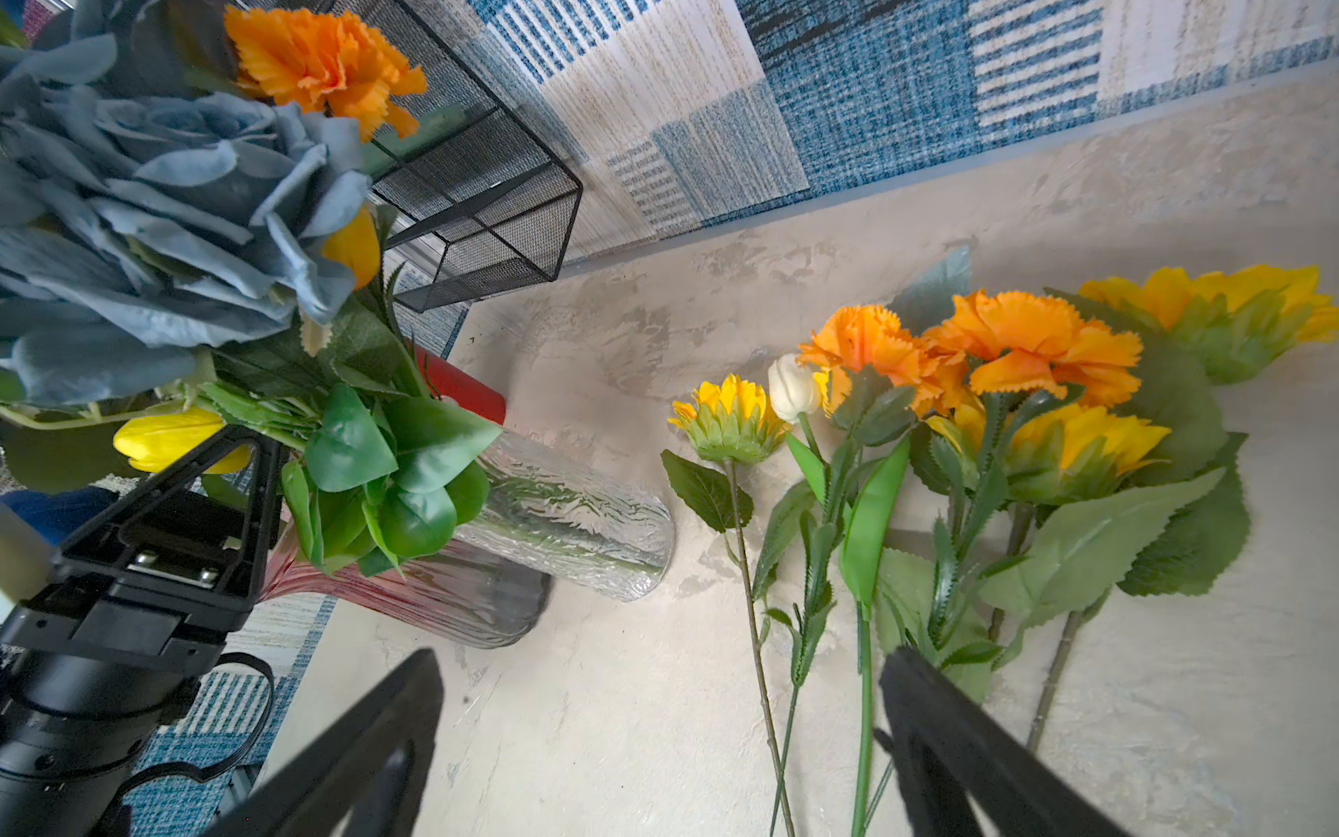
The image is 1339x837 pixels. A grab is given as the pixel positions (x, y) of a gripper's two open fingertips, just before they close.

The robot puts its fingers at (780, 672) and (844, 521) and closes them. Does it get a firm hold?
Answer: No

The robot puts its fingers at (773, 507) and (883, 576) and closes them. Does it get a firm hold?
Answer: Yes

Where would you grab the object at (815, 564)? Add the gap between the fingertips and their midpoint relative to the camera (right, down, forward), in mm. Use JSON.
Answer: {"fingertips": [[807, 504], [815, 694]], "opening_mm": 89, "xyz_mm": [78, 87, 248]}

